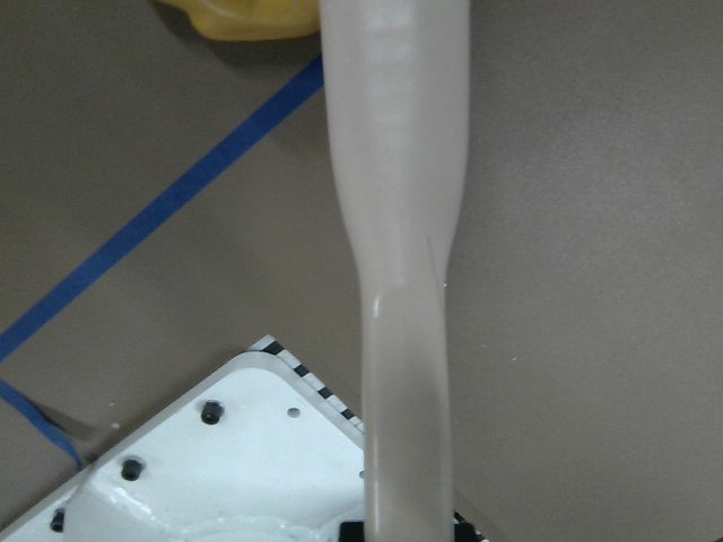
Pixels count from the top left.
The camera is separated from the spot at pixel (541,359) by 29 cm.
The camera sees the spot at pixel (270,172) at a depth of 24 cm.
The estimated distance from the spot at pixel (301,472) to the spot at pixel (218,512) is 6 cm.
Relative to the camera, the spot at pixel (284,195) sits at a depth of 25 cm.
The camera is separated from the spot at pixel (424,145) by 13 cm.
